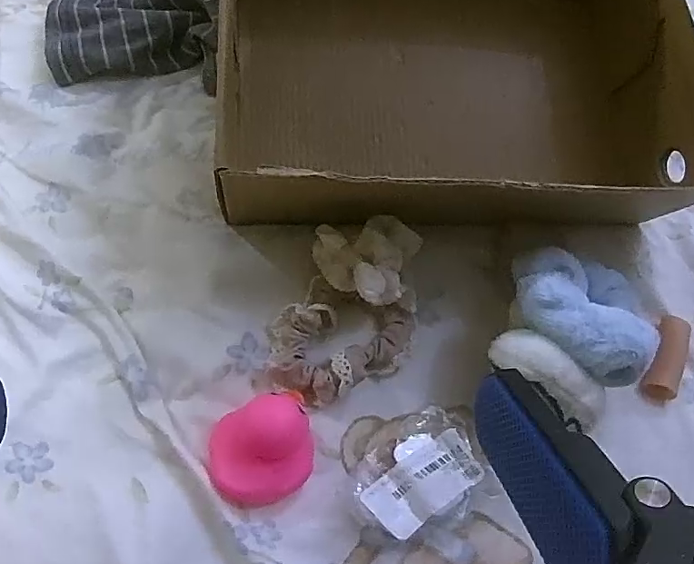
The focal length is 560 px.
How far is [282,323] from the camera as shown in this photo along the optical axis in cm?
27.1

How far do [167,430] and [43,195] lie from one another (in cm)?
15.7

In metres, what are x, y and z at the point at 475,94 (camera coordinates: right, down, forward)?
(0.086, -0.116, 0.340)

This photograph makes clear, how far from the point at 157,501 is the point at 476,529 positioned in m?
0.144

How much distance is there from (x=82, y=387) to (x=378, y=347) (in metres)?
0.143

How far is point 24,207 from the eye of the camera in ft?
0.920

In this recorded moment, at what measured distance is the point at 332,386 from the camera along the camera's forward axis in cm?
25.4

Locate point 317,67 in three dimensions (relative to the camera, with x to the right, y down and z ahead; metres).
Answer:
(-0.016, -0.130, 0.325)

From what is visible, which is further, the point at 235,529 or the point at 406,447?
the point at 406,447

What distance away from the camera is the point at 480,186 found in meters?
0.234

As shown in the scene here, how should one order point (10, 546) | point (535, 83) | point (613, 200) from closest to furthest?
point (10, 546) < point (613, 200) < point (535, 83)

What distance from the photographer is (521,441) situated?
0.096m

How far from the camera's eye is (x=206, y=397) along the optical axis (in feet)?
0.822

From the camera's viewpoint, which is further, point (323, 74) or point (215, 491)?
point (323, 74)

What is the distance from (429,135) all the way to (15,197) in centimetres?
25.1

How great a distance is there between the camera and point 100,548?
0.208 m

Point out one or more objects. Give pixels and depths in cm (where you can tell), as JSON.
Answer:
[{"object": "pink rubber duck", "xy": [260, 447], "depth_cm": 21.4}, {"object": "beige lace scrunchie", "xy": [350, 315]}, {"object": "clear crinkled packet", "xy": [414, 475]}]

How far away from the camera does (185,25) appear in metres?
0.345
